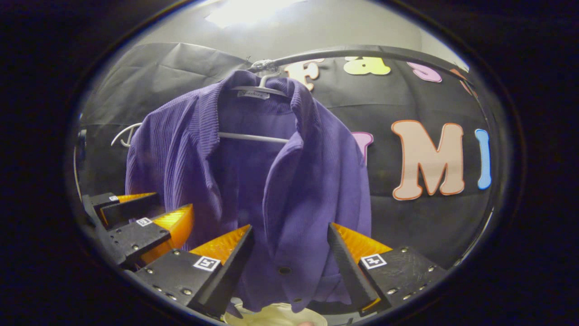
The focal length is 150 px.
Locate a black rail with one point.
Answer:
(362,50)

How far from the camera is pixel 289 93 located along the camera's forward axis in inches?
7.93

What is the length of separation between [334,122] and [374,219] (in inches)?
15.66

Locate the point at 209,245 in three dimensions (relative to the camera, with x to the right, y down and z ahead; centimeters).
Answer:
(-6.9, 7.5, 9.1)

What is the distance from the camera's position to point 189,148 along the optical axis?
0.15 meters

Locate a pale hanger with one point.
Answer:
[253,137]

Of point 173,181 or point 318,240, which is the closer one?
point 173,181

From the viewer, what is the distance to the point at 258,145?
0.646 ft

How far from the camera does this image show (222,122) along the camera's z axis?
186 millimetres

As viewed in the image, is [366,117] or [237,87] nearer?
[237,87]

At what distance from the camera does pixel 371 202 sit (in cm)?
41.8

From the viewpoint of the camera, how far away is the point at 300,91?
156mm

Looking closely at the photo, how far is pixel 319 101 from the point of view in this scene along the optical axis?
565 millimetres

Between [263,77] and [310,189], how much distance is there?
22.5cm

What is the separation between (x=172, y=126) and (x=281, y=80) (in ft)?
0.62

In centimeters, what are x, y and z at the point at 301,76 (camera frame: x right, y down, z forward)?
(5.8, -55.1, 64.1)

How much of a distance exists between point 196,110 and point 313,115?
16.7 centimetres

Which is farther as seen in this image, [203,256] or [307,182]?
[307,182]

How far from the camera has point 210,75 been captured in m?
0.58
